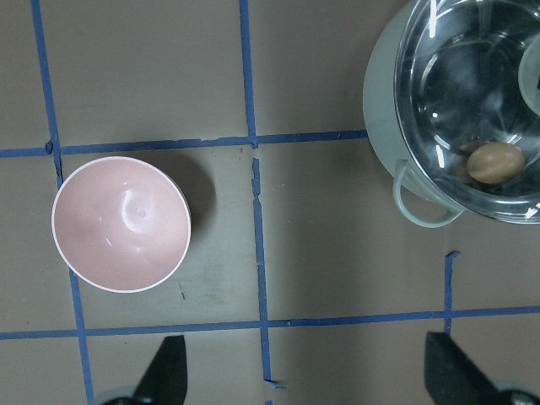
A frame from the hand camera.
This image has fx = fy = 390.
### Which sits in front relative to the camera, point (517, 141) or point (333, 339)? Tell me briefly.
Point (517, 141).

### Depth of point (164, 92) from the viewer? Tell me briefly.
About 46.1 cm from the camera.

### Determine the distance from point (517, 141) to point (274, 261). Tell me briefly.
30.8 cm or so.

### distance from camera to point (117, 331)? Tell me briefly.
Point (117, 331) sits about 51.3 cm away.

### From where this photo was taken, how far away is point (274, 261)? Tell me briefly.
Roughly 49.6 cm.

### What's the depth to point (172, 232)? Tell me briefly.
Depth: 47.0 cm.

